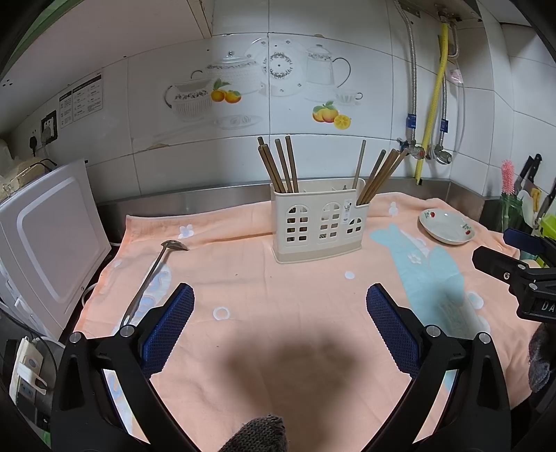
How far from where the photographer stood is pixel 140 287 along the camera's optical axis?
316mm

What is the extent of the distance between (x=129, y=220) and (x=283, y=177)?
15.57 inches

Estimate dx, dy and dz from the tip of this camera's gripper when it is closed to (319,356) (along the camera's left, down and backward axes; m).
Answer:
(-0.051, 0.135, -0.105)

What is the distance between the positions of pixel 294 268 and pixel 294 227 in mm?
78

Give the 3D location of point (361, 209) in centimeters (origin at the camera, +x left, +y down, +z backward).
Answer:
(-15.7, -3.1, -39.3)

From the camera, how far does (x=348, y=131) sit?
0.471m

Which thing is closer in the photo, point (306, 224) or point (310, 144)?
point (306, 224)

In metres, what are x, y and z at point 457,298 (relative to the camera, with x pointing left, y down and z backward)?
(-0.336, 0.140, -0.283)

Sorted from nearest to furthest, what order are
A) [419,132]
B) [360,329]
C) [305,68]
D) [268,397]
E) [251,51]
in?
[268,397] → [360,329] → [251,51] → [305,68] → [419,132]

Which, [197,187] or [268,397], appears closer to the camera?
[268,397]

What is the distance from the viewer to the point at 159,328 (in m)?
0.070

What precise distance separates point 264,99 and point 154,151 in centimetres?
27.3

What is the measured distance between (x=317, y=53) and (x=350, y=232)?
16.15 inches

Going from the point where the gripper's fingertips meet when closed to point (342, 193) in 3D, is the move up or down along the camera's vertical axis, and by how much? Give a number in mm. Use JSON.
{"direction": "up", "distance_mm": 90}

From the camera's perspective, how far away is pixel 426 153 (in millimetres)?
528

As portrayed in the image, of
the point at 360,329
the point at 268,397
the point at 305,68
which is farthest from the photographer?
the point at 305,68

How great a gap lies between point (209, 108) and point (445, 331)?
61.1 centimetres

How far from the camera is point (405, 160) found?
533mm

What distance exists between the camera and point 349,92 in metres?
0.422

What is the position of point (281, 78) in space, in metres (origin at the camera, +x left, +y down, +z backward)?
(-0.003, -0.318, -0.387)

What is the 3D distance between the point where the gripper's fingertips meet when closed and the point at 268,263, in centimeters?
28.1

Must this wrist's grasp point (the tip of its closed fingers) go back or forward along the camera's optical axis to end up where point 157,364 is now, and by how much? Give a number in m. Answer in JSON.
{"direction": "back", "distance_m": 0.068}

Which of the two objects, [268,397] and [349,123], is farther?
[349,123]

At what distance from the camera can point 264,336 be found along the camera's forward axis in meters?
0.265

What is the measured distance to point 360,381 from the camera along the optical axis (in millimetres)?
196

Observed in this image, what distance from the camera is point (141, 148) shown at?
15.65 inches

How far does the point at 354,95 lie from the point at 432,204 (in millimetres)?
408
